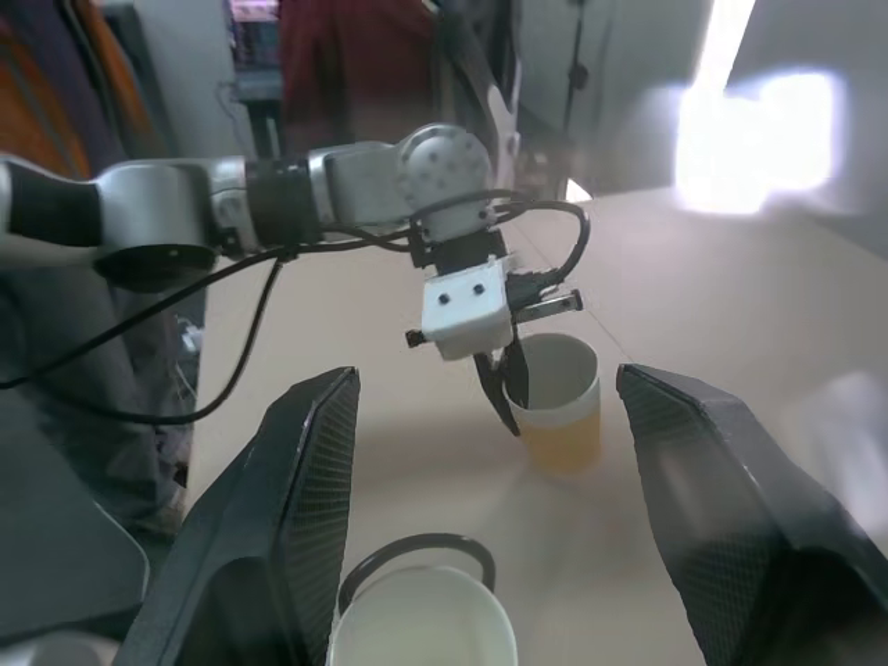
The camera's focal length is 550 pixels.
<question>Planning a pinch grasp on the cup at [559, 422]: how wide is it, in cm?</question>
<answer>~6cm</answer>
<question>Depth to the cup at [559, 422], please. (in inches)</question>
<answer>~14in</answer>
